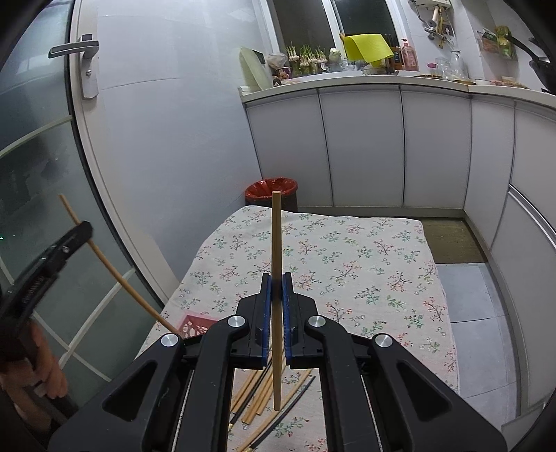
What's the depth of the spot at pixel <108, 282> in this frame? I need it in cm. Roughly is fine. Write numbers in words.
Thirty-four centimetres
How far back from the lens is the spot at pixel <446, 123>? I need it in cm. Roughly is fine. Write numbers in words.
Sixty-nine centimetres
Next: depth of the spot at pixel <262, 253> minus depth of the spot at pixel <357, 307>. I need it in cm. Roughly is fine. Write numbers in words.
Nineteen centimetres
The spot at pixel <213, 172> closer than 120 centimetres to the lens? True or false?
True
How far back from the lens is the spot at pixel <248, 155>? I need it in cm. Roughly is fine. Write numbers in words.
One hundred seven centimetres
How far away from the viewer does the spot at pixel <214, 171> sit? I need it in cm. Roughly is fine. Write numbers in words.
Eighty-four centimetres
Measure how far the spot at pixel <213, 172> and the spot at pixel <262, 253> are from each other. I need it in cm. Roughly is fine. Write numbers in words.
Forty-six centimetres
